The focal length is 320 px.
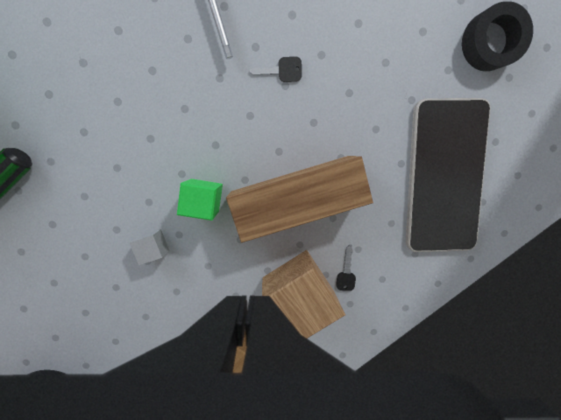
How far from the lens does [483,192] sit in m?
0.328

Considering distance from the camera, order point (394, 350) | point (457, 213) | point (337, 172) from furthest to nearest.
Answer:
point (394, 350) → point (457, 213) → point (337, 172)

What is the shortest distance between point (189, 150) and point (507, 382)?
1.584 metres

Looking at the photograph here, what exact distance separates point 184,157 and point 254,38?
0.416ft

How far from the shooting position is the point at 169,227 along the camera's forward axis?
319mm

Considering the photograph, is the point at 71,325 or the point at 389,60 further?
the point at 71,325

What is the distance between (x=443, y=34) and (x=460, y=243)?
202 millimetres

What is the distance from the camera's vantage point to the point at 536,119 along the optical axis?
0.317 m

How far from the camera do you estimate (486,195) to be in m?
0.328

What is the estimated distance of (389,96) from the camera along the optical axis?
1.004 ft

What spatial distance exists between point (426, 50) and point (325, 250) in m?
0.214

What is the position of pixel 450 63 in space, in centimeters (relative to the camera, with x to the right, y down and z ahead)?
(16.0, -13.8, 30.3)

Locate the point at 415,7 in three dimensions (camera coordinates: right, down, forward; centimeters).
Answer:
(12.3, -18.5, 29.3)

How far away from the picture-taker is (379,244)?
0.333 m

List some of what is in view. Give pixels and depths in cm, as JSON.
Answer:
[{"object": "cube", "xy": [303, 295], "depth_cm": 28.1}, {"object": "key", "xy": [346, 274], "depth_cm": 33.4}, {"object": "phone", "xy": [446, 173], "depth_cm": 31.4}, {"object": "block", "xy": [199, 199], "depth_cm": 27.1}]

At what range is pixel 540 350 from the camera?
1.267m

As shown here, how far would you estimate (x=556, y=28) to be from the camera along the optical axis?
0.302 m

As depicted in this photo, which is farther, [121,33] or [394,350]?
[394,350]
